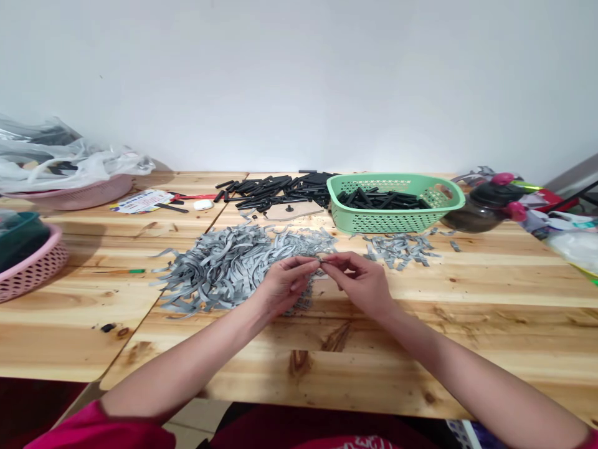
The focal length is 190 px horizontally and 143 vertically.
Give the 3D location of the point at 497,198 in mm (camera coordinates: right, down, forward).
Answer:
(405, -69, 389)

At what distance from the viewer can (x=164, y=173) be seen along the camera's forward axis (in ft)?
2.62

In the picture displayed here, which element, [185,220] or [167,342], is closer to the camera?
[167,342]

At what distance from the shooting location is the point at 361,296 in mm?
254

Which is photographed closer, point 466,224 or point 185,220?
point 466,224

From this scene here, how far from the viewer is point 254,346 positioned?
28.6 cm

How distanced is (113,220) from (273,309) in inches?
22.88

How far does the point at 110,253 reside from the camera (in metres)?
0.45

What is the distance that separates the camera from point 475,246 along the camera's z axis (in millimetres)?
434

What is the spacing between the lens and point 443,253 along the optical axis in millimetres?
418

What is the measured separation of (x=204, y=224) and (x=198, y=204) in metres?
0.11

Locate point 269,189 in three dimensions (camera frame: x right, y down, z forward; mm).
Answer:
(-96, -151, 638)

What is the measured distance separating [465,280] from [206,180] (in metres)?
0.84

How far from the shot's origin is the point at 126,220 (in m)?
0.55

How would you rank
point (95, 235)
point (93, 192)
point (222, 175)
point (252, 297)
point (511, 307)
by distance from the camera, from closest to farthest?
1. point (252, 297)
2. point (511, 307)
3. point (95, 235)
4. point (93, 192)
5. point (222, 175)

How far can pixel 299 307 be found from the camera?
328 mm

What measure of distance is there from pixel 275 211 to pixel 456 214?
0.46m

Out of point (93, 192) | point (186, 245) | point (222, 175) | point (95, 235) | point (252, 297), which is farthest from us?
point (222, 175)

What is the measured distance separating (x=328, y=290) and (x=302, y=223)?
0.23 m

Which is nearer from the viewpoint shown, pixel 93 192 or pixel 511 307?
pixel 511 307

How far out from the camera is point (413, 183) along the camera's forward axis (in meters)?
0.51

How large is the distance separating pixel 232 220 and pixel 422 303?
48.0cm

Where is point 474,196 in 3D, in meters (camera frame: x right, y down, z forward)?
(0.388, -0.081, 0.421)
